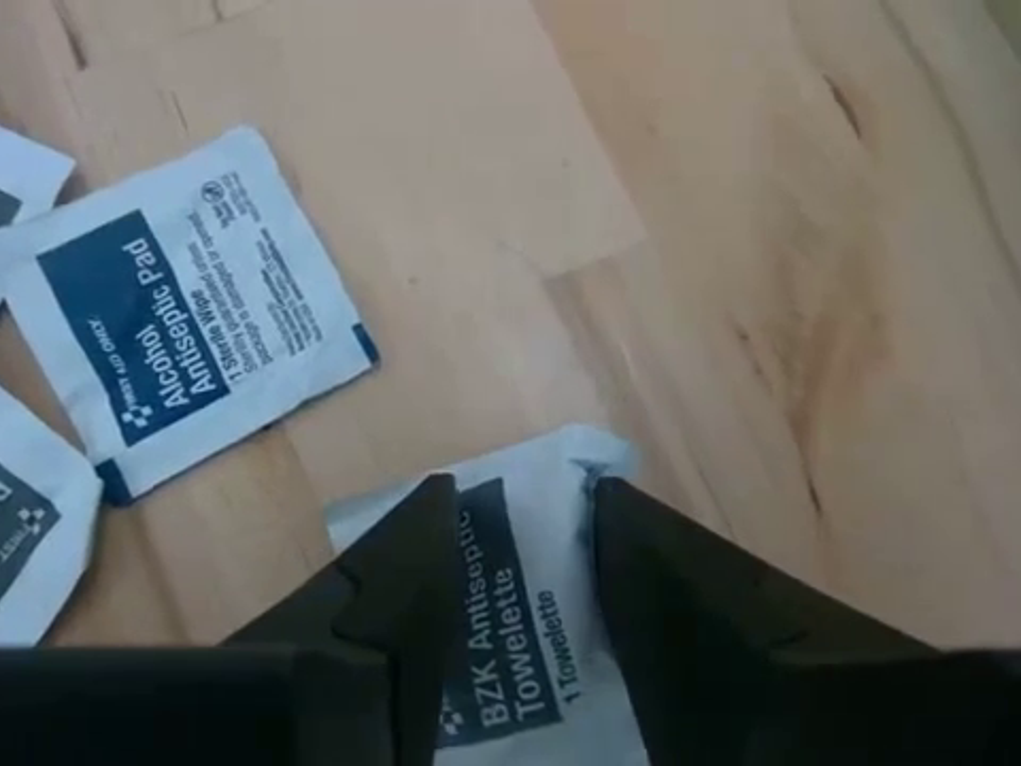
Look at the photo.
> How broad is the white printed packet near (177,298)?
50 mm
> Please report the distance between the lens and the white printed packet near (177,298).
117 mm
